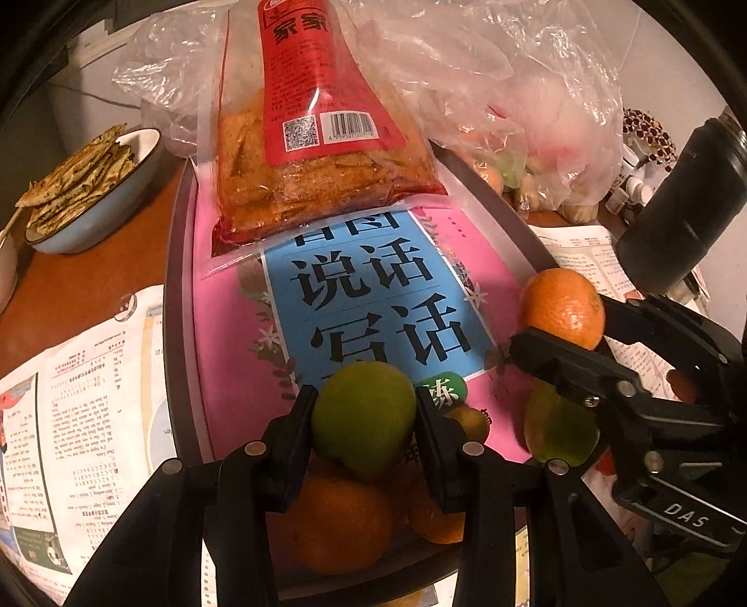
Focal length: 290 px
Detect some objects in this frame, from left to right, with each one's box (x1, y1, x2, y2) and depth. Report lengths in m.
red plastic snack package: [213, 0, 446, 254]; 0.143 m
newspaper sheet: [532, 226, 676, 400]; 0.248 m

